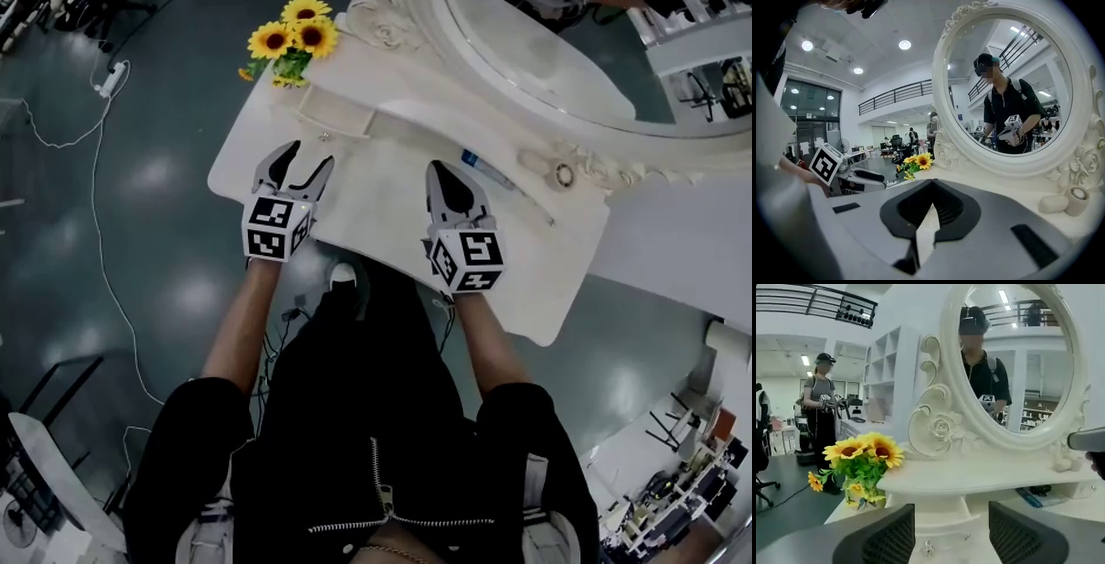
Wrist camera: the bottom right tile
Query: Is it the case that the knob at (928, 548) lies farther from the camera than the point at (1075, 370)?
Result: nope
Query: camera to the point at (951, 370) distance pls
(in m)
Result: about 0.326 m
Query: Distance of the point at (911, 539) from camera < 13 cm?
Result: yep
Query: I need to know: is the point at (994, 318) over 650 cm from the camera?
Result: nope
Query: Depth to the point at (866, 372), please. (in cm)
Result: about 204.7 cm
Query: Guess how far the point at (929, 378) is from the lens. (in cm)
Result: about 34.3 cm
